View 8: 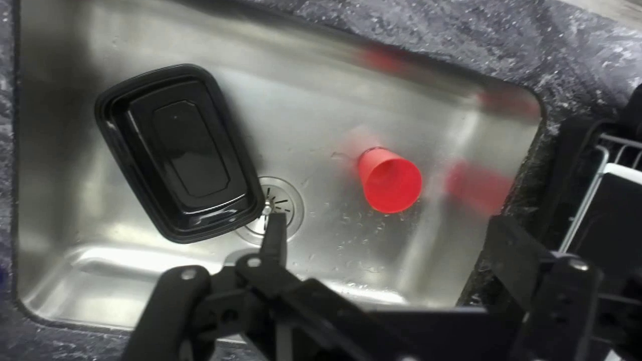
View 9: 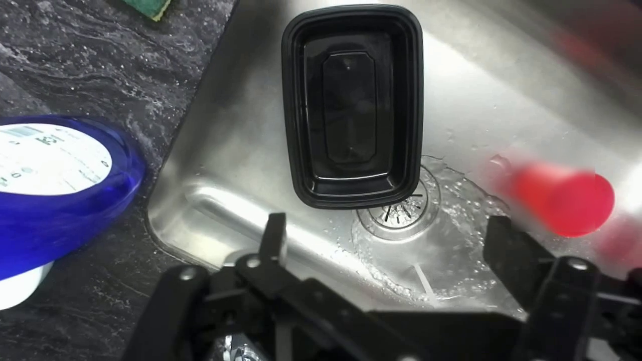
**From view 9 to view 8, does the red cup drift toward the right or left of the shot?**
Left.

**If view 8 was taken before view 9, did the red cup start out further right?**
No.

